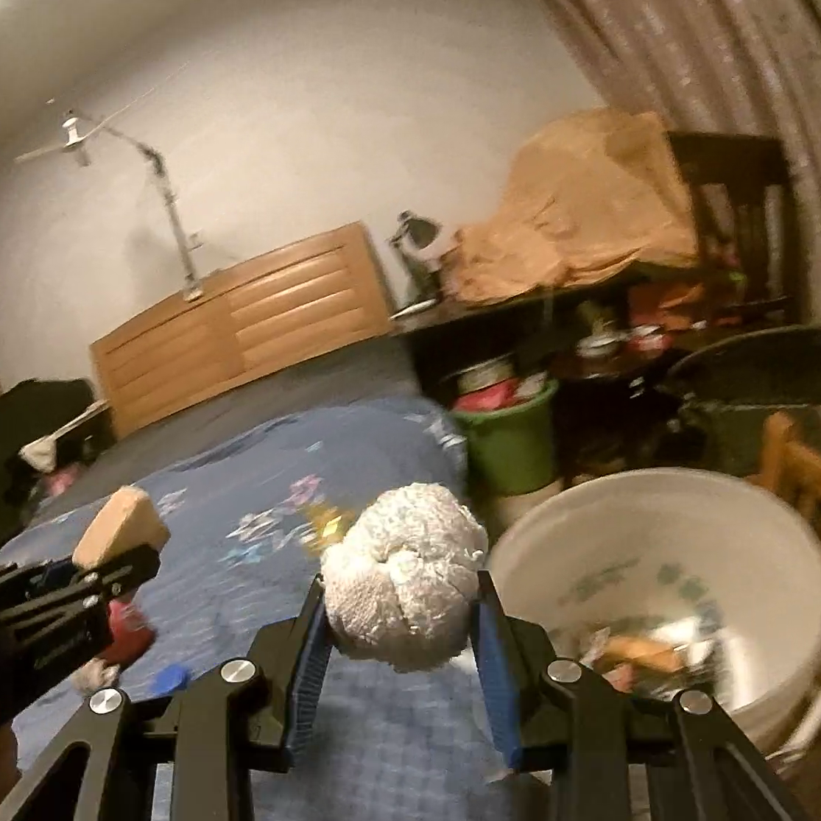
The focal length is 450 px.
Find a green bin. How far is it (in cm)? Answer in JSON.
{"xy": [509, 439], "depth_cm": 134.8}
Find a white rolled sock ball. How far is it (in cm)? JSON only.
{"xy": [406, 582], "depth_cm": 10.1}
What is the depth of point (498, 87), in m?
1.504
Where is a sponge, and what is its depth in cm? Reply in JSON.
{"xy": [123, 531], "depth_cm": 18.6}
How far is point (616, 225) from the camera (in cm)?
114.3
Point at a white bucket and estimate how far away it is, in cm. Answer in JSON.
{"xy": [770, 557], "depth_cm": 27.0}
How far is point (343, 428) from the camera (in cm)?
83.4
